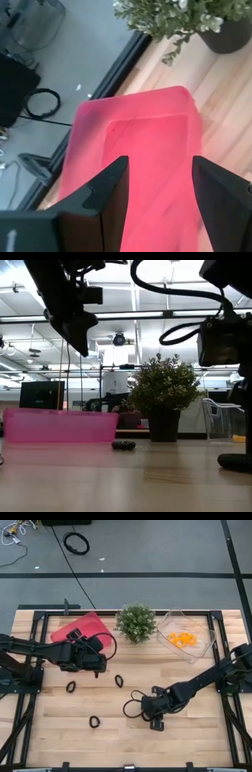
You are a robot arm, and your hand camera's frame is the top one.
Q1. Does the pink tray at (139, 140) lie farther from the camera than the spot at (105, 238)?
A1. Yes

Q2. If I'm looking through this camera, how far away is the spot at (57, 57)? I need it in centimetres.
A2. Around 216.8cm

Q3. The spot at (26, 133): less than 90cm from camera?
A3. No

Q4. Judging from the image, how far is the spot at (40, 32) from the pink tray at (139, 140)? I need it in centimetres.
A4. Around 254.2cm

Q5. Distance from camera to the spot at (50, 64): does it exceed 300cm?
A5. No

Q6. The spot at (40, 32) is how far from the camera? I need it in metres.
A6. Around 2.488m

